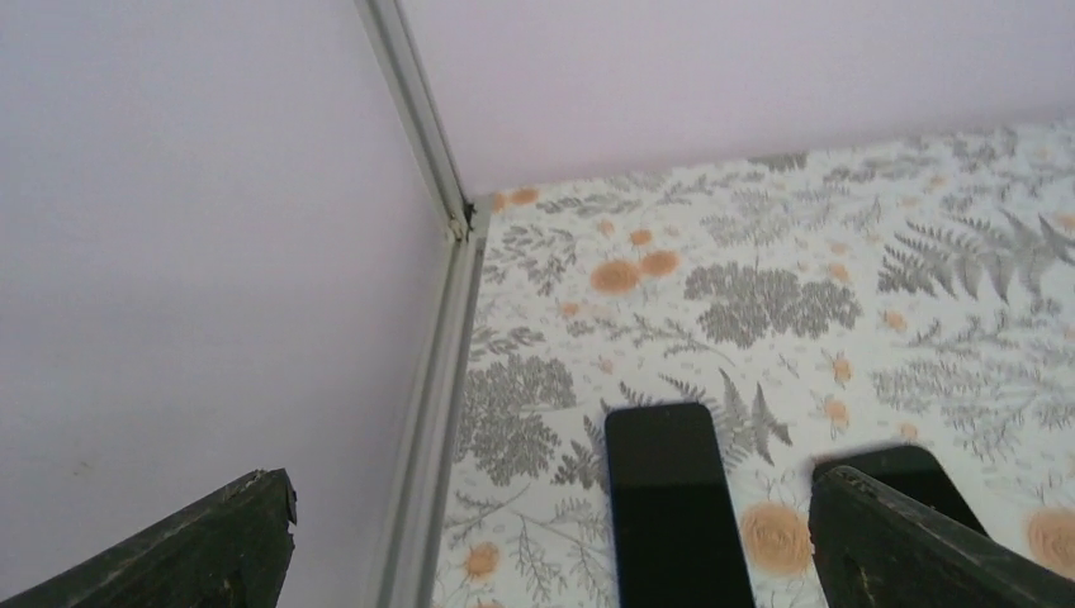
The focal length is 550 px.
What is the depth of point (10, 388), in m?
0.17
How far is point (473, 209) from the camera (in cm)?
62.3
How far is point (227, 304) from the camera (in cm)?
26.4
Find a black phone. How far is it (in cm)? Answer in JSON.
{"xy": [901, 464], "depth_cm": 31.9}
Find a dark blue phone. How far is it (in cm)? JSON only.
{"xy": [672, 506], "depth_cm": 32.9}
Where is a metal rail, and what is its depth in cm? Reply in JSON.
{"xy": [436, 380], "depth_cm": 45.2}
